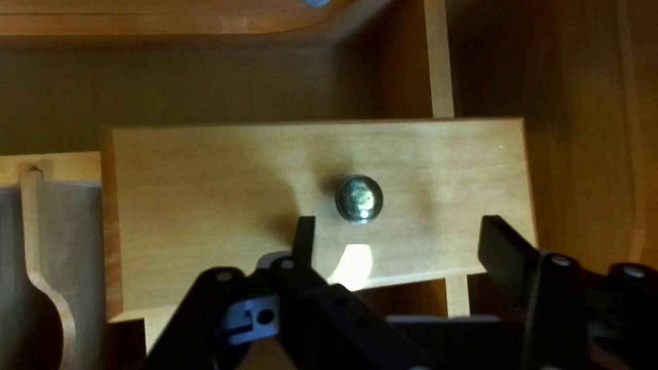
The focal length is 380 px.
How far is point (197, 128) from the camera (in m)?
0.166
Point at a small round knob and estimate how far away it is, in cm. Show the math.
Pixel: (360, 197)
Opposite edges: (335, 199), (383, 199)
Size in pixels = 383 - 335 = 48 px
Real size ≈ 2.1 cm
Depth = focal length · real size / size in pixels = 380 · 2.1 / 48 = 16.6 cm
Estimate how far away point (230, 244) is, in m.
0.165
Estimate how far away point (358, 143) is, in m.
0.185
